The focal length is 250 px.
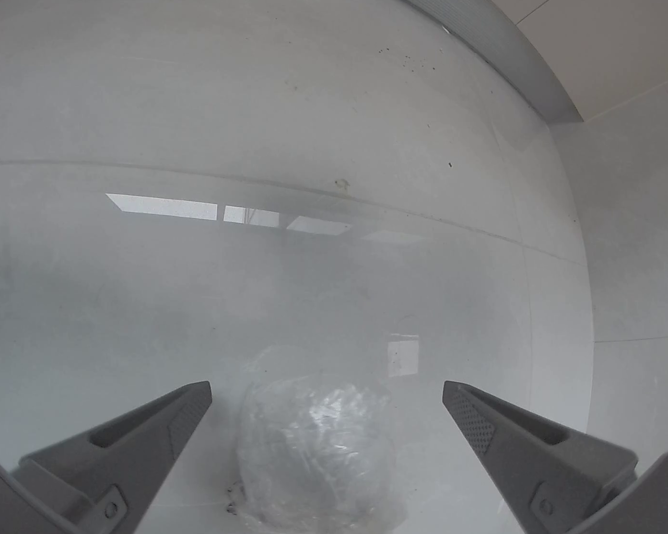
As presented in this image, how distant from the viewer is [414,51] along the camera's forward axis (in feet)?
0.805

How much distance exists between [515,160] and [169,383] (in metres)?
0.477

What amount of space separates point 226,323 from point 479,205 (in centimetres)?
25.5

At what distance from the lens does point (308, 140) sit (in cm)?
15.2

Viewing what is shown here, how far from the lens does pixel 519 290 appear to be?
251 mm

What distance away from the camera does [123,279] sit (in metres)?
0.093

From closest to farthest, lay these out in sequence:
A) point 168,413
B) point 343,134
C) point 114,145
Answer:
point 168,413
point 114,145
point 343,134

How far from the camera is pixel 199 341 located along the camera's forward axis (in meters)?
0.106

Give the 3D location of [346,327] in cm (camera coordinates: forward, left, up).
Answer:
(14.4, -0.8, -3.6)

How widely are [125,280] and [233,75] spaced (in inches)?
5.63

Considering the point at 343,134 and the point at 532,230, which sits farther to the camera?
the point at 532,230

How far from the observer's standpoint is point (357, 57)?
0.626ft

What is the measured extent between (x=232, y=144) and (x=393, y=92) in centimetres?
17.0

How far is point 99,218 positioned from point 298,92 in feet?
0.494

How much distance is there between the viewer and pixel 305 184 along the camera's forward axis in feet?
0.481

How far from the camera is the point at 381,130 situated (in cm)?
18.6

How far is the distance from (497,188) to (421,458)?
0.294 metres

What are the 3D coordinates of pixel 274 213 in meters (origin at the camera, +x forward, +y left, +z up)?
(0.135, 0.033, 0.030)

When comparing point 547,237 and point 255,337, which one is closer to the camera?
point 255,337

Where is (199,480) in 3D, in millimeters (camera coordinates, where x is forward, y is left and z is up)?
(91, 67, -110)

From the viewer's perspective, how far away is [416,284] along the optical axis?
176 millimetres

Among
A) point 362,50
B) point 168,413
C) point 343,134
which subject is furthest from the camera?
point 362,50

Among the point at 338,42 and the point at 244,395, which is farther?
the point at 338,42
